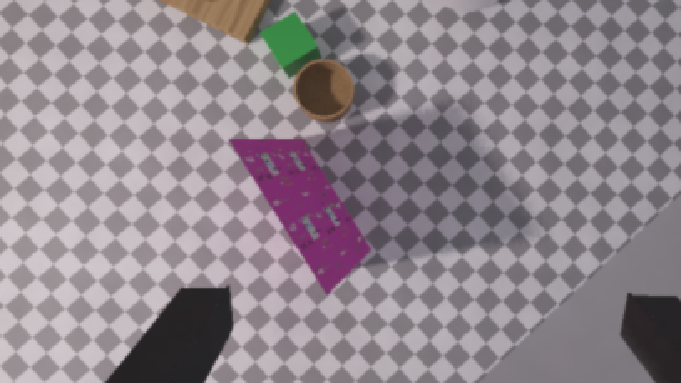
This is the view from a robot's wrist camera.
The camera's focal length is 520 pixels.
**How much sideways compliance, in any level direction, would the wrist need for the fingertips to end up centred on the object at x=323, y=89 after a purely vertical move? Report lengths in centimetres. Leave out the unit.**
13

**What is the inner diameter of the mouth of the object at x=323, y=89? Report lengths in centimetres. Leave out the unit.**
5

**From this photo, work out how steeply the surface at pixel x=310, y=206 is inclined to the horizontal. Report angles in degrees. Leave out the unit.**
75

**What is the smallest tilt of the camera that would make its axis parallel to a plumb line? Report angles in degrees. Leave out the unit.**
4

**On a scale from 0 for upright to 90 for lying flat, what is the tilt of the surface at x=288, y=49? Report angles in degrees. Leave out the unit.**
90

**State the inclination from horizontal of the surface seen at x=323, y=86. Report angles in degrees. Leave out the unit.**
0

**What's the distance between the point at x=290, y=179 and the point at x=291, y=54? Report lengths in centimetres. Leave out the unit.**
11

